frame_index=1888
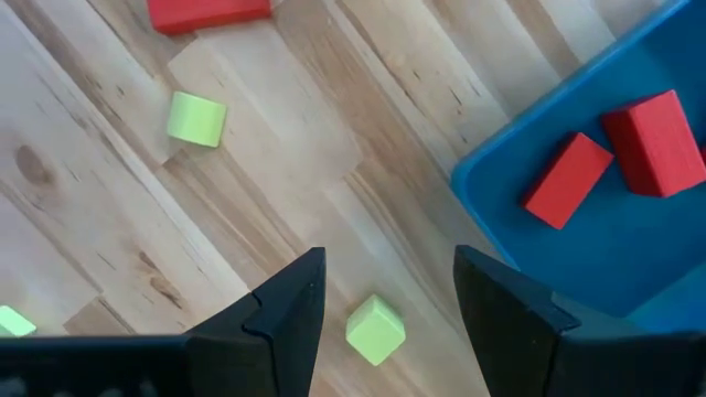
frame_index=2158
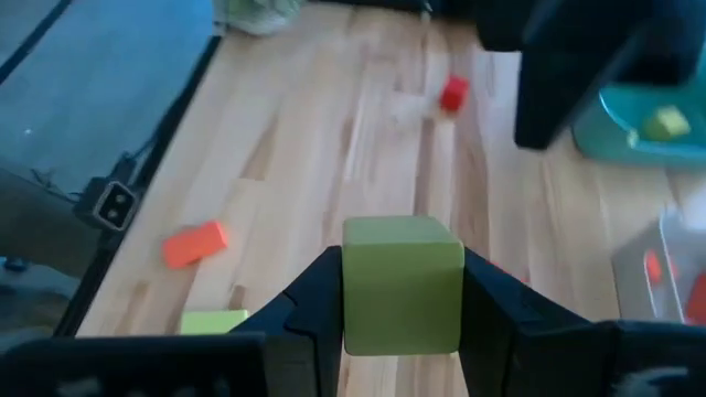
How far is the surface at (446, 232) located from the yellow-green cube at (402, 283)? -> 19 mm
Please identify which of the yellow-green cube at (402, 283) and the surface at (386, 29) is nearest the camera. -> the yellow-green cube at (402, 283)
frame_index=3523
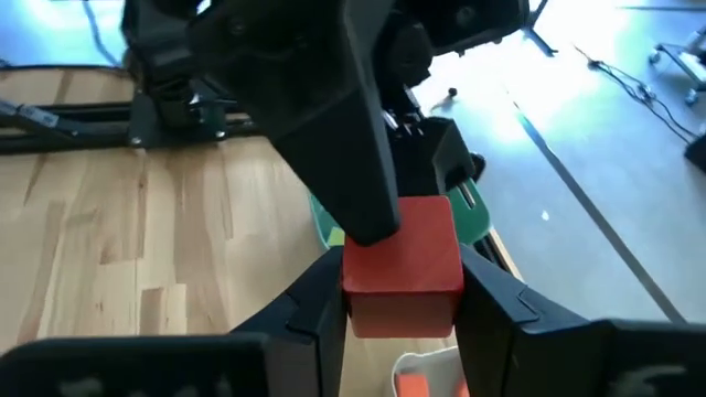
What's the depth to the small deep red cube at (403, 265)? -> 91 mm
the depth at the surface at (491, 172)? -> 1863 mm
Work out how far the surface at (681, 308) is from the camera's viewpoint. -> 1540 mm
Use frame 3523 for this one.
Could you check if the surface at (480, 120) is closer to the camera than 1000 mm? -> no
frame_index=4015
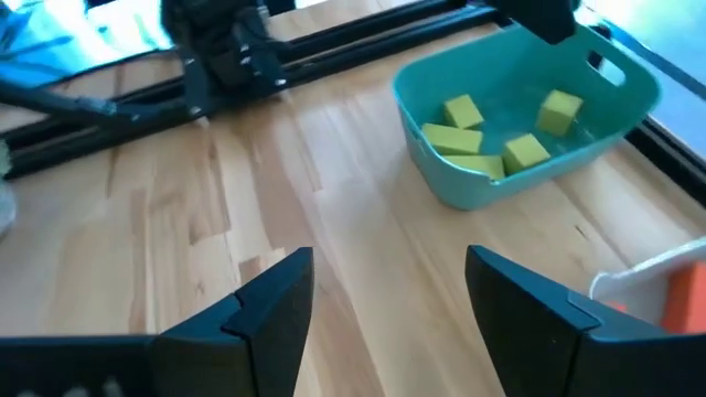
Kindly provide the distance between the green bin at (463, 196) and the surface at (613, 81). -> 201 mm
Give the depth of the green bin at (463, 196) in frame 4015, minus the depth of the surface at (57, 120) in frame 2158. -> -177 mm
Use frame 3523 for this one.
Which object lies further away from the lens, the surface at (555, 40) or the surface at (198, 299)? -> the surface at (555, 40)
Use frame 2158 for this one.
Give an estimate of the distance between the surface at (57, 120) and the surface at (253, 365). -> 619 mm
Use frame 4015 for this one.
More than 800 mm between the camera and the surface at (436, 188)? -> no
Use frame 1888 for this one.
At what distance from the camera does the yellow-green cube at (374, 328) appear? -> 235 mm
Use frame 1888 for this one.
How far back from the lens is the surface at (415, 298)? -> 267 mm
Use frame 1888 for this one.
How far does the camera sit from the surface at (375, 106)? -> 252 mm
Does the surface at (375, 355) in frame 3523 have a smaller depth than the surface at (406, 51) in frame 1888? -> no
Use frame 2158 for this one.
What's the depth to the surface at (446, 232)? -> 95 mm
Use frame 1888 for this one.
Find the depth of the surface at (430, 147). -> 254 mm
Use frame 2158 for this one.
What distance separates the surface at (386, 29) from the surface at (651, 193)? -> 437 mm
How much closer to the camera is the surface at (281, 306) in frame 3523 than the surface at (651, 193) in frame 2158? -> 366 mm
